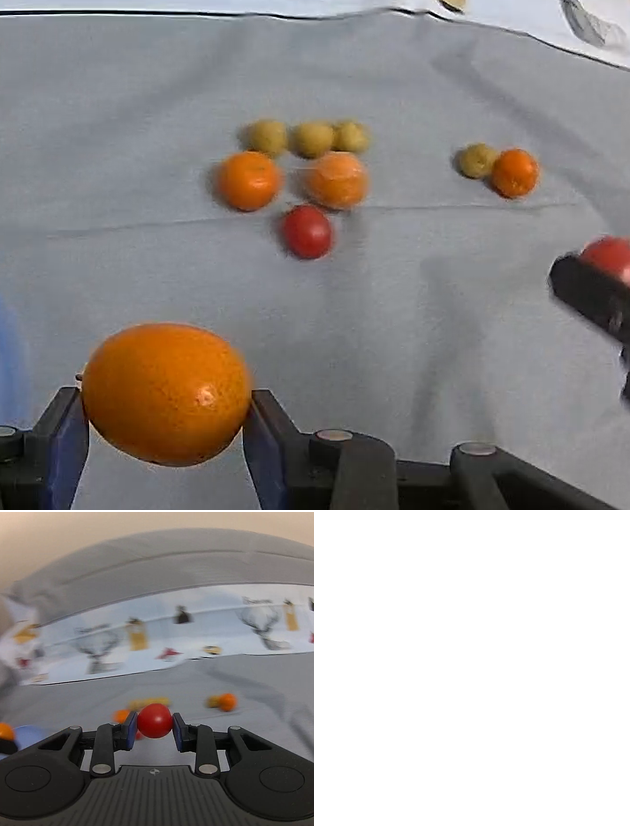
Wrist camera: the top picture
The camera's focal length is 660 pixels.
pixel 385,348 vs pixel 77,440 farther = Pixel 385,348.
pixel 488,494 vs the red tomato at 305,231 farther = The red tomato at 305,231.
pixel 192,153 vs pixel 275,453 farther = Pixel 192,153.
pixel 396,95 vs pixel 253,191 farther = Pixel 396,95.
